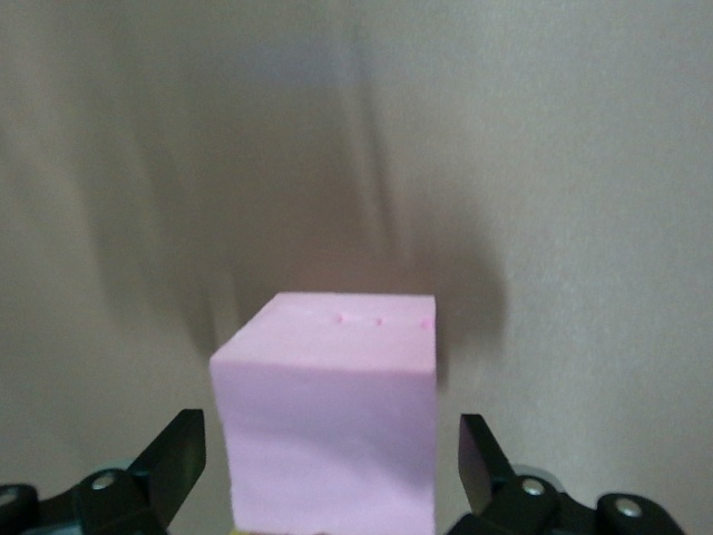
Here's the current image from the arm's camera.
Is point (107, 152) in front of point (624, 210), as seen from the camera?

No.

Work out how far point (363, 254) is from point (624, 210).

Around 0.090 m, point to point.

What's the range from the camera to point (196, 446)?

Roughly 0.144 m from the viewpoint.

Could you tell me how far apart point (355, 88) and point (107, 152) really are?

About 0.100 m.

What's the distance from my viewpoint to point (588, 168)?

0.141 m, roughly.

